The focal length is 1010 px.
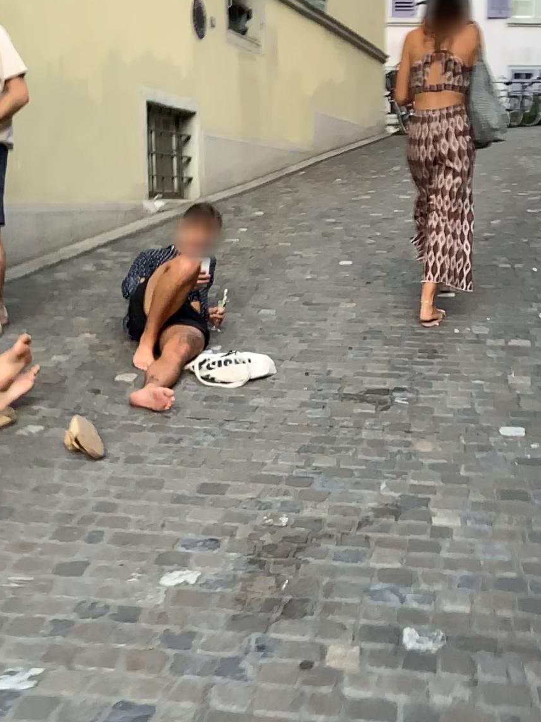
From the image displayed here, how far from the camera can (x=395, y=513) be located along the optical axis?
2.99 m

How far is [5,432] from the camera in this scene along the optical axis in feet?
12.0

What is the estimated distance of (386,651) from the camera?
7.47 feet

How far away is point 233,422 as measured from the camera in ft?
12.3

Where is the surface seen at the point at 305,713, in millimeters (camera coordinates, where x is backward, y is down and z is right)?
(-2049, 728, 72)

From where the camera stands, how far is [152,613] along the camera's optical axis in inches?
95.3

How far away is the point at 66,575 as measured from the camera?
2.60 meters

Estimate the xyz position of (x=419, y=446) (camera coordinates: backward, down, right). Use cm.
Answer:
(-350, 30, 51)

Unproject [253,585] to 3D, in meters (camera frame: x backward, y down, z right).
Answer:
(-2.57, 0.57, -0.05)

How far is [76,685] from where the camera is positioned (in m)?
2.13

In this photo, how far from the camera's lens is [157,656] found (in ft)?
7.36

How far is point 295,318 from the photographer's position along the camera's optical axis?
490 centimetres
